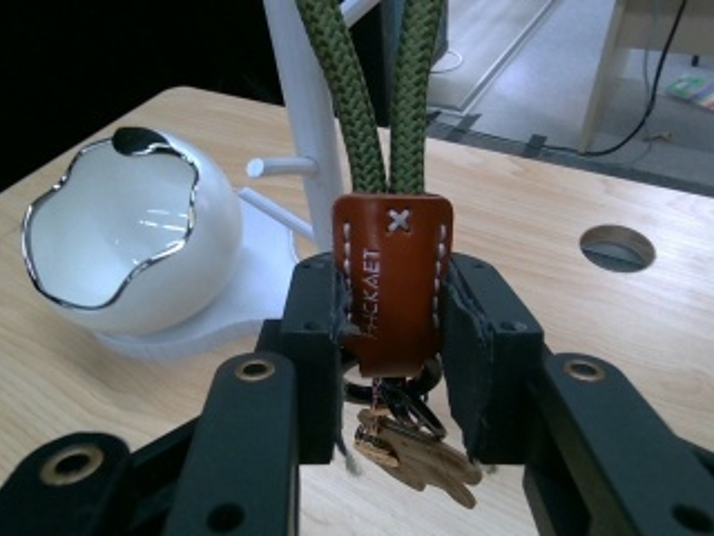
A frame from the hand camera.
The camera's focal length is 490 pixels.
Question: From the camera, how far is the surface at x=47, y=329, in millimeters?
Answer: The range from the camera to the surface at x=47, y=329 is 354 millimeters.

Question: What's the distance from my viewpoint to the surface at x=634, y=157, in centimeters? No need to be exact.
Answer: The depth of the surface at x=634, y=157 is 143 centimeters.

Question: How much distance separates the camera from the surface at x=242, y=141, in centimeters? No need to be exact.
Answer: From the lens, the surface at x=242, y=141 is about 51 centimeters away.

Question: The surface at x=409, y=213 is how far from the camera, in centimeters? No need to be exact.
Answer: The depth of the surface at x=409, y=213 is 9 centimeters.

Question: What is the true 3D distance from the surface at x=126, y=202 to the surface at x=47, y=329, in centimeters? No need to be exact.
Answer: Straight-line distance, the surface at x=126, y=202 to the surface at x=47, y=329: 11 centimeters.

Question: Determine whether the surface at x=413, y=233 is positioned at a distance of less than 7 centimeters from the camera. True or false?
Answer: False

